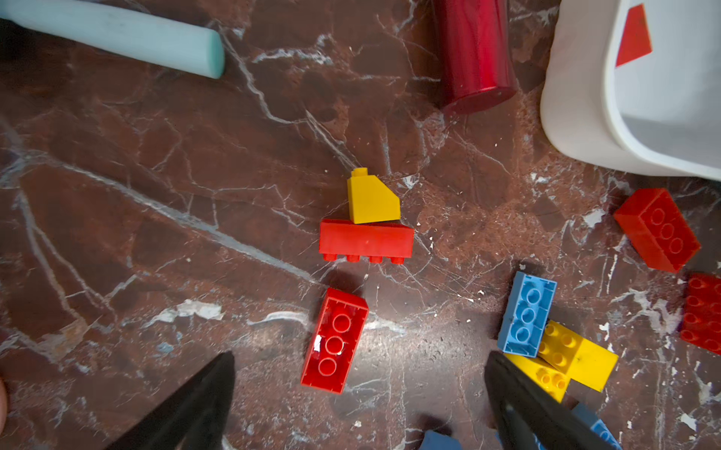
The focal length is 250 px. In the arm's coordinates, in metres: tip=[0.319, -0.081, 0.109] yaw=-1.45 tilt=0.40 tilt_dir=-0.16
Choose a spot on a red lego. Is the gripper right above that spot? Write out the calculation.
Red lego: pixel (344, 311)
Going straight down, the gripper lands at: (340, 281)
Offset right in the picture ≈ 0.001 m
Offset up in the picture ≈ -0.015 m
Picture right, in the arm's axes = (cos(yaw), sin(yaw)) = (cos(-1.45), sin(-1.45)) = (0.121, -0.993)
Picture up, in the arm's axes = (-sin(yaw), cos(yaw)) = (0.993, 0.121)
Move = offset right × picture right + offset up × picture up = 0.001 × (0.121, -0.993) + (-0.015) × (0.993, 0.121) = (-0.015, -0.003) m
Goal = tip + move = (0.319, -0.081) + (-0.015, -0.003) = (0.304, -0.084) m
Distance to move = √((-0.015)² + (-0.003)²) = 0.015 m
Lined up (within 0.02 m)? 0.015 < 0.02, so yes
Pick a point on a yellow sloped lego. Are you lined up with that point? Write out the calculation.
Yellow sloped lego: pixel (579, 358)
Going straight down, the gripper lands at: (340, 281)
Offset right in the picture ≈ 0.186 m
Offset up in the picture ≈ -0.058 m
Picture right, in the arm's axes = (cos(yaw), sin(yaw)) = (cos(-1.45), sin(-1.45)) = (0.121, -0.993)
Picture up, in the arm's axes = (-sin(yaw), cos(yaw)) = (0.993, 0.121)
Move = offset right × picture right + offset up × picture up = 0.186 × (0.121, -0.993) + (-0.058) × (0.993, 0.121) = (-0.035, -0.192) m
Goal = tip + move = (0.319, -0.081) + (-0.035, -0.192) = (0.284, -0.273) m
Distance to move = √((-0.035)² + (-0.192)²) = 0.195 m
Lined up (within 0.02 m)? 0.195 ≥ 0.02, so no
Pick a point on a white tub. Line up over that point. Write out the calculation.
White tub: pixel (632, 117)
Going straight down, the gripper lands at: (340, 281)
Offset right in the picture ≈ 0.249 m
Offset up in the picture ≈ 0.125 m
Picture right, in the arm's axes = (cos(yaw), sin(yaw)) = (cos(-1.45), sin(-1.45)) = (0.121, -0.993)
Picture up, in the arm's axes = (-sin(yaw), cos(yaw)) = (0.993, 0.121)
Move = offset right × picture right + offset up × picture up = 0.249 × (0.121, -0.993) + 0.125 × (0.993, 0.121) = (0.154, -0.232) m
Goal = tip + move = (0.319, -0.081) + (0.154, -0.232) = (0.473, -0.313) m
Distance to move = √(0.154² + (-0.232)²) = 0.278 m
Lined up before moving (within 0.02 m)? 0.278 ≥ 0.02, so no
